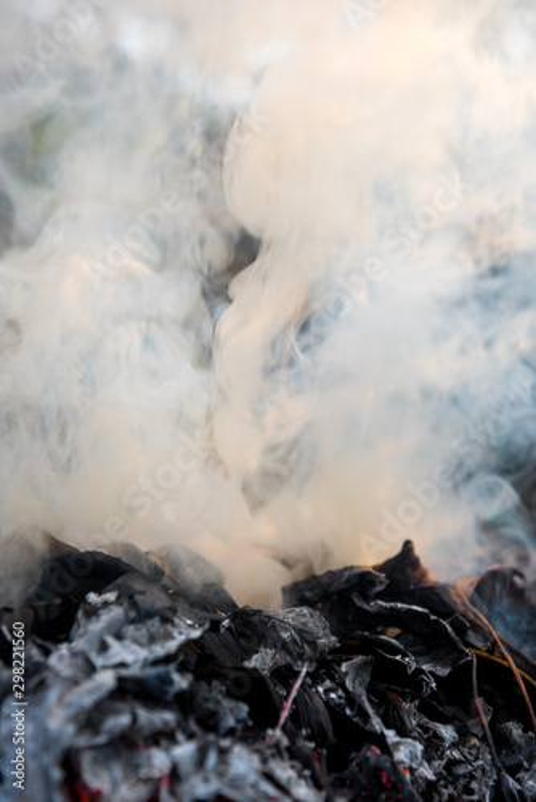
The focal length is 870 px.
<question>In the real world, how wide is the charred plant stem @ (x=485, y=719)?</question>
<answer>approximately 0.003 m</answer>
